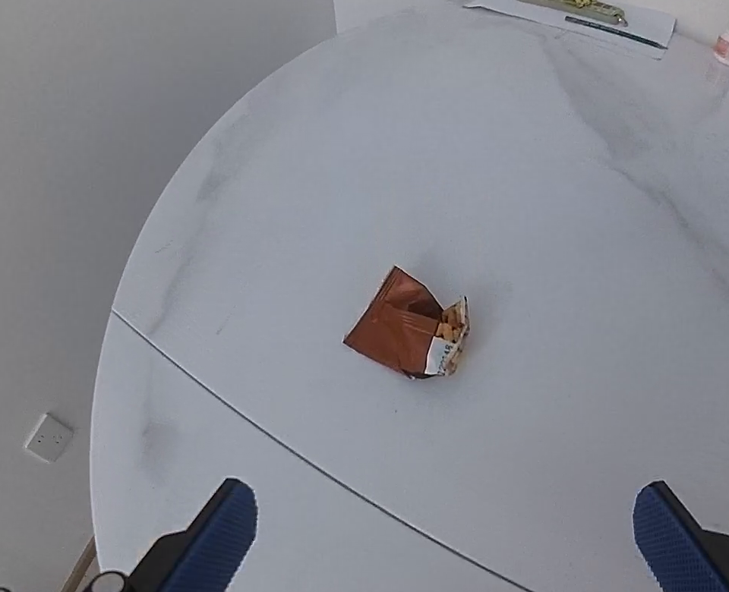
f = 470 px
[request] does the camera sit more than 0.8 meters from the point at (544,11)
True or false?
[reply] false
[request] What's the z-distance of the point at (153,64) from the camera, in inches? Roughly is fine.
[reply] approx. 27 inches
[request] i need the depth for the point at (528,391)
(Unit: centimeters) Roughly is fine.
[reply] approx. 22 centimeters
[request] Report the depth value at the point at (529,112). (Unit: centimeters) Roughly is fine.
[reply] approx. 38 centimeters
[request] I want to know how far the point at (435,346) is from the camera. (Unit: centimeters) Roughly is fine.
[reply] approx. 23 centimeters
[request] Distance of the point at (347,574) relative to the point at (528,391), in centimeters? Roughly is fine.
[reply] approx. 13 centimeters
